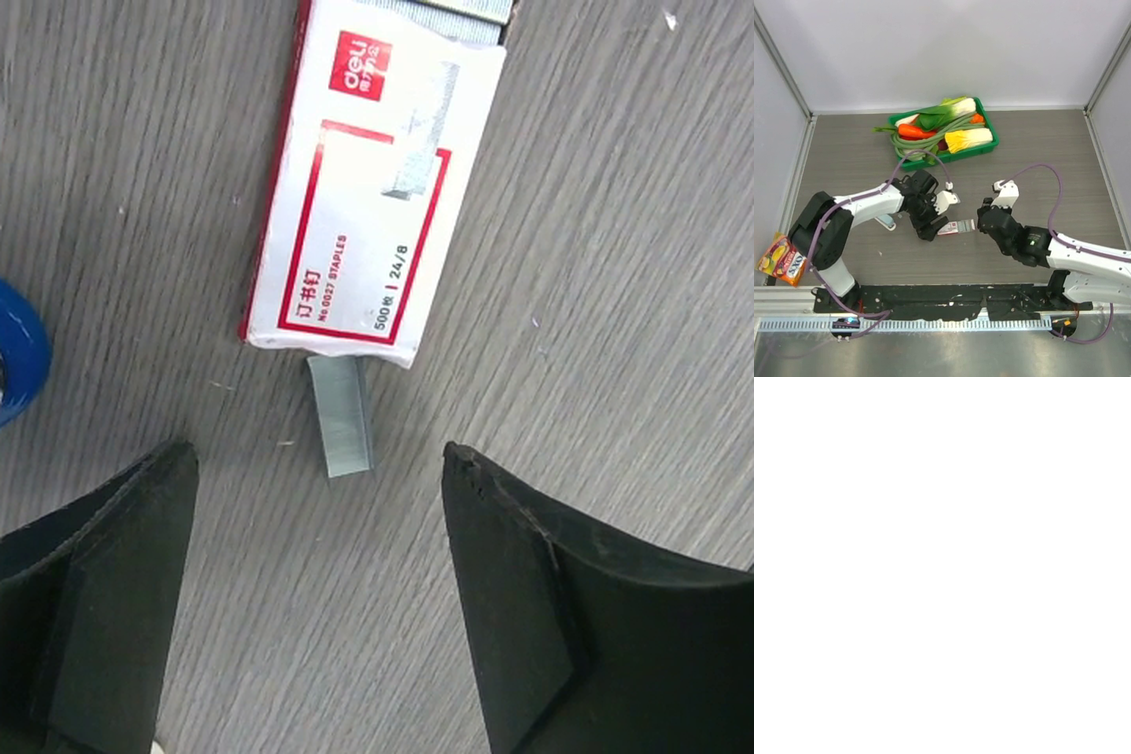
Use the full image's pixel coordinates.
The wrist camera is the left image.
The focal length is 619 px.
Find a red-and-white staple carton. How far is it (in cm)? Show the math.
Position in the image: (375, 189)
Edge pixels: (275, 159), (463, 194)
Size in pixels = √((463 − 275)² + (194 − 159)²) = 191 px
Physical size ≈ 3.9 cm
Depth = focal length × physical size / size in pixels = 619 × 3.9 / 191 = 12.6 cm
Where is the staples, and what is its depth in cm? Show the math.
Position in the image: (343, 412)
Edge pixels: (318, 417), (364, 409)
Size in pixels = √((364 − 318)² + (417 − 409)²) = 47 px
Physical size ≈ 1.2 cm
Depth = focal length × physical size / size in pixels = 619 × 1.2 / 47 = 15.8 cm
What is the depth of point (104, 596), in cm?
8.9
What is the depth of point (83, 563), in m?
0.08
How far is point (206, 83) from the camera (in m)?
0.12
